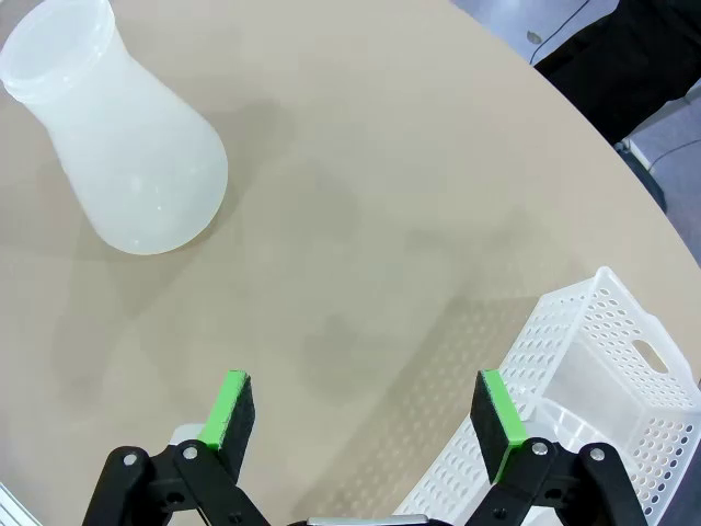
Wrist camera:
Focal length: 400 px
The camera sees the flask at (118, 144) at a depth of 5.6 inches.
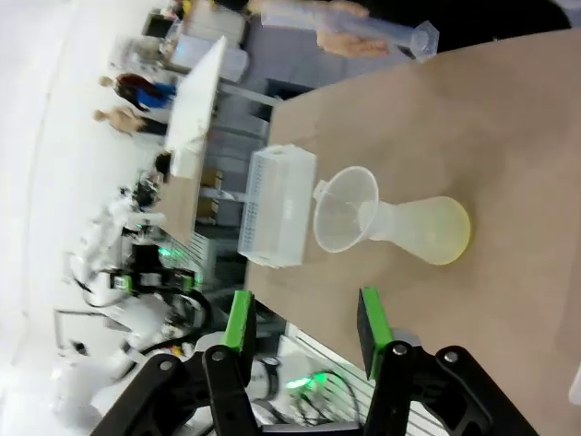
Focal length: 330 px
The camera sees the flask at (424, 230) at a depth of 15.6 inches.
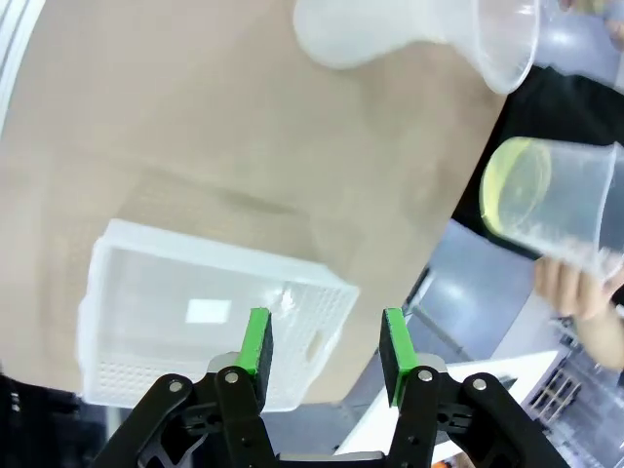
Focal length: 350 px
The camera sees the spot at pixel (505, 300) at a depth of 109.5 inches.
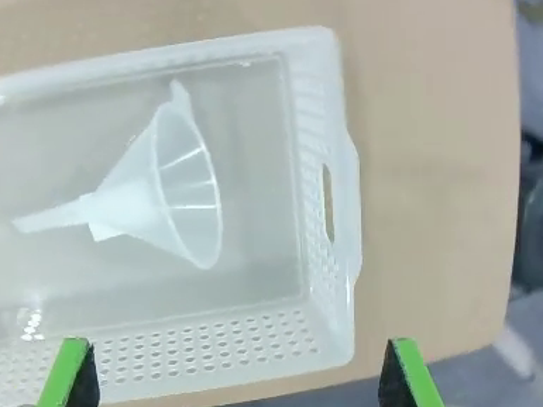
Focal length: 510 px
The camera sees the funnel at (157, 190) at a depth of 13.5 inches.
